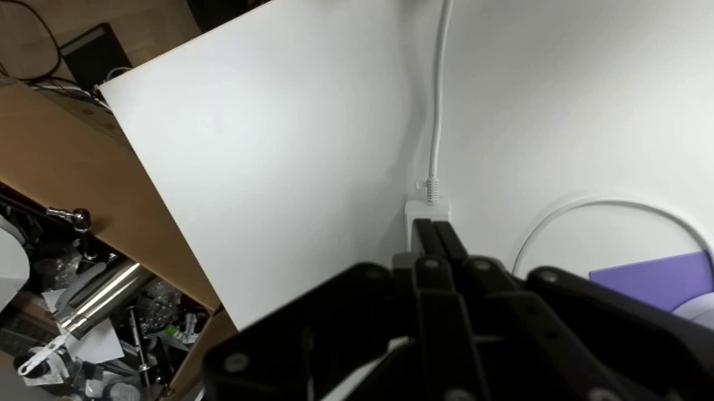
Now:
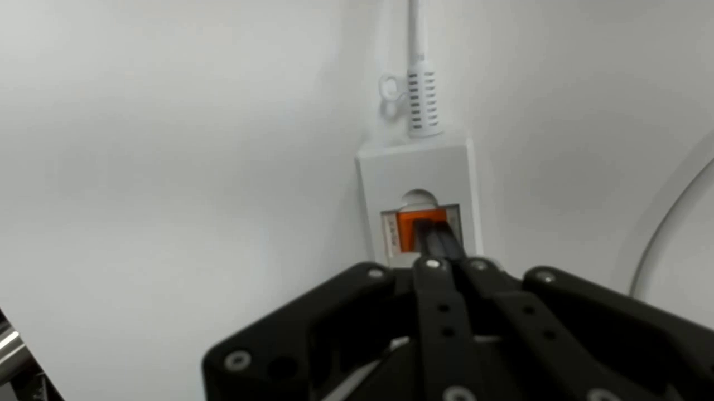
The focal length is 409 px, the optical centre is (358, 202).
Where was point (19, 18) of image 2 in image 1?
[244, 132]
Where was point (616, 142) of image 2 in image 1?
[509, 209]
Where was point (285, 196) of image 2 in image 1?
[365, 220]
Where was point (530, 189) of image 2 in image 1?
[474, 224]
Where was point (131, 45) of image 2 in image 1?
[299, 150]
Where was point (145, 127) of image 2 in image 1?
[300, 185]
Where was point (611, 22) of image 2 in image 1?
[508, 164]
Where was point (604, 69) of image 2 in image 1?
[505, 181]
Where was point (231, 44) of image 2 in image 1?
[348, 155]
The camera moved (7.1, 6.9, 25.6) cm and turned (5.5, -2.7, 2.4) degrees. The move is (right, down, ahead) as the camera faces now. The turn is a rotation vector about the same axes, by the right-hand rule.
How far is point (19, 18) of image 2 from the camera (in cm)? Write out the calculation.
Match in image 1: (244, 132)
Lens distortion: small
With the camera's turn undone = (244, 132) rotated by (-5.5, 2.7, -2.4) degrees = (264, 177)
Shift in x = 264 - 19 = 245 px
Pixels from centre = 264 - 358 = -94 px
Depth = (focal length * move right - pixels from centre * move ahead) / shift = (409 * 7.1 - (-94) * 25.6) / 245 = (2903.9 - (-2406.4)) / 245 = 5310.3 / 245 = 21.7 cm
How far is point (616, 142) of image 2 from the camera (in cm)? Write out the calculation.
Match in image 1: (509, 209)
Lens distortion: small
With the camera's turn undone = (509, 209) rotated by (-5.5, 2.7, -2.4) degrees = (533, 242)
Shift in y = 242 - 142 = 100 px
Pixels from centre = 242 - 202 = 40 px
Depth = (focal length * move down - pixels from centre * move ahead) / shift = (409 * 6.9 - 40 * 25.6) / 100 = (2822.1 - 1024) / 100 = 1798.1 / 100 = 18.0 cm
